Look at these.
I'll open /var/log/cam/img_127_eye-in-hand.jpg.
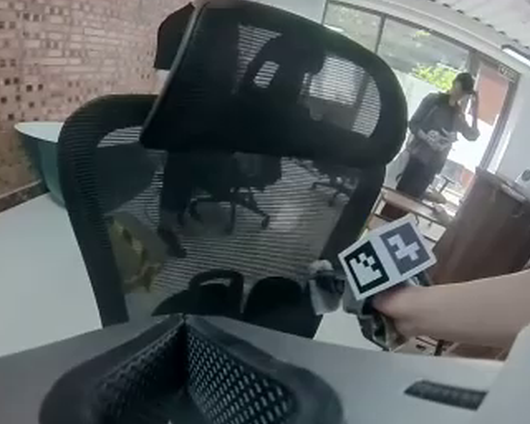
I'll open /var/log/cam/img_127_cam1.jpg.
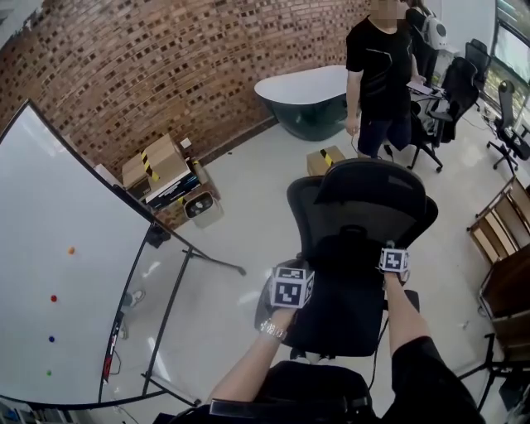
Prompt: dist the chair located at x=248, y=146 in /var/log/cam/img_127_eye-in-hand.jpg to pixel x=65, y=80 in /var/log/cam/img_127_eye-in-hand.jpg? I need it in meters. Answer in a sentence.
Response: The distance from the chair located at x=248, y=146 in /var/log/cam/img_127_eye-in-hand.jpg to pixel x=65, y=80 in /var/log/cam/img_127_eye-in-hand.jpg is 1.800 m.

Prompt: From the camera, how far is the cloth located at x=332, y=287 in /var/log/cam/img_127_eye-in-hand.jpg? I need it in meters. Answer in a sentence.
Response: From where the picture was taken, the cloth located at x=332, y=287 in /var/log/cam/img_127_eye-in-hand.jpg is about 0.402 m away.

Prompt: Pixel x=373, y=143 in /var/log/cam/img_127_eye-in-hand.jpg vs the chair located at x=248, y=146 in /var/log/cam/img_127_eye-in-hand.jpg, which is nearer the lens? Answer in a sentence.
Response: Of pixel x=373, y=143 in /var/log/cam/img_127_eye-in-hand.jpg and the chair located at x=248, y=146 in /var/log/cam/img_127_eye-in-hand.jpg, the shallower in depth is the chair located at x=248, y=146 in /var/log/cam/img_127_eye-in-hand.jpg.

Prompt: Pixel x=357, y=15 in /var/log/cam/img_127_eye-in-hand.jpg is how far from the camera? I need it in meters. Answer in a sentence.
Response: The distance from the camera to pixel x=357, y=15 in /var/log/cam/img_127_eye-in-hand.jpg is 2.986 m.

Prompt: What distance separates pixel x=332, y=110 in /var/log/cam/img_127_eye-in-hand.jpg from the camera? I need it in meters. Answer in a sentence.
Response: The distance between the lens and pixel x=332, y=110 in /var/log/cam/img_127_eye-in-hand.jpg is 0.267 m.

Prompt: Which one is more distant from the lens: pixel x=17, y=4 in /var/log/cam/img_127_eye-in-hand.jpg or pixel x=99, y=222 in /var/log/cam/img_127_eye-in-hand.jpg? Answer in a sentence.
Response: Of pixel x=17, y=4 in /var/log/cam/img_127_eye-in-hand.jpg and pixel x=99, y=222 in /var/log/cam/img_127_eye-in-hand.jpg, the more distant from the viewpoint is pixel x=17, y=4 in /var/log/cam/img_127_eye-in-hand.jpg.

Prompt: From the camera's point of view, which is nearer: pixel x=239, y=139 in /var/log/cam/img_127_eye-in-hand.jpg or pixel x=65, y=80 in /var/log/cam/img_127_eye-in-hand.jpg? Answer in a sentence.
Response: Of pixel x=239, y=139 in /var/log/cam/img_127_eye-in-hand.jpg and pixel x=65, y=80 in /var/log/cam/img_127_eye-in-hand.jpg, the camera is closer to pixel x=239, y=139 in /var/log/cam/img_127_eye-in-hand.jpg.

